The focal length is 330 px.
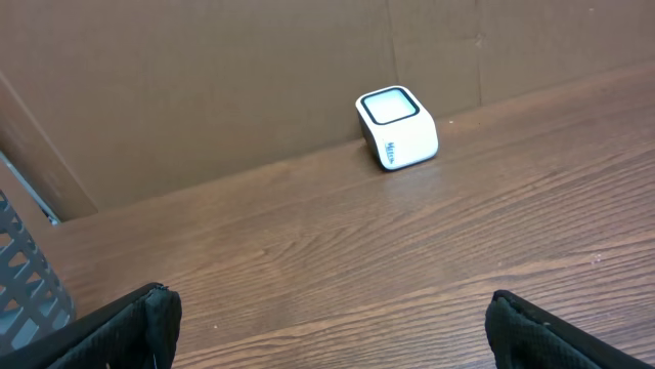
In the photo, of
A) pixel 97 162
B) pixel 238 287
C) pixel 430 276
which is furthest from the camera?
pixel 97 162

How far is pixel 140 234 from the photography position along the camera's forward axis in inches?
20.45

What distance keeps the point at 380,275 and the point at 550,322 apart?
25.8 centimetres

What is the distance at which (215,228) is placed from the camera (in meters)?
0.479

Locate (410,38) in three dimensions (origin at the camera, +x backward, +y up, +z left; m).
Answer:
(-0.553, 0.245, -0.137)

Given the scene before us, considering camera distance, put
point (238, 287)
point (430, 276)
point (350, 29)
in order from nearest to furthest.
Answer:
point (430, 276), point (238, 287), point (350, 29)

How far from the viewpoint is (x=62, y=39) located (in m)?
0.526

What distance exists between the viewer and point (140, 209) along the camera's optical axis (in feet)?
1.968

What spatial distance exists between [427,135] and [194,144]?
0.422 meters

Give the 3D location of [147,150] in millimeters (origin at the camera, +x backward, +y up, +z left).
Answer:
(-628, 67, 343)

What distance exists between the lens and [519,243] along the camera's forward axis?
1.027 feet

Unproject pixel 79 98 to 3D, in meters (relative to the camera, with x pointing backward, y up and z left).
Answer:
(-0.573, 0.151, 0.434)

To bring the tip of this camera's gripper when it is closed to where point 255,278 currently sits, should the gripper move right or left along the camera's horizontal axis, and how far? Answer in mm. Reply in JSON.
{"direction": "left", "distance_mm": 79}

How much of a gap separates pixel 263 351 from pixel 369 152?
36.1 cm

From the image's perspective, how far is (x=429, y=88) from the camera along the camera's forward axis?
597 millimetres

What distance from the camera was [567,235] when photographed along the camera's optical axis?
0.307 metres

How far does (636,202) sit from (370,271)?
0.266m

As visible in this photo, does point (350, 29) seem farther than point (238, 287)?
Yes

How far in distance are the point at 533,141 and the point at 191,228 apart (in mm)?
506

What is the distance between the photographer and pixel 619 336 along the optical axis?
0.224 m

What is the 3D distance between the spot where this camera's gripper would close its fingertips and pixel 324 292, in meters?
0.238

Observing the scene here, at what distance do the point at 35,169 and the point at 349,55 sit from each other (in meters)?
0.639

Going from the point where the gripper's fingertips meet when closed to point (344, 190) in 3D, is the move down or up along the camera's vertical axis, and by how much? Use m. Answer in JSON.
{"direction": "up", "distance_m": 0.027}

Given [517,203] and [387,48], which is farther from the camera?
[387,48]

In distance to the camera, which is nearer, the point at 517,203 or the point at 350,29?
the point at 517,203

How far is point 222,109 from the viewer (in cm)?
59.5

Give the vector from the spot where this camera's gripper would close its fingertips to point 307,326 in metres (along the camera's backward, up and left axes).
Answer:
(-0.200, -0.091, 0.018)
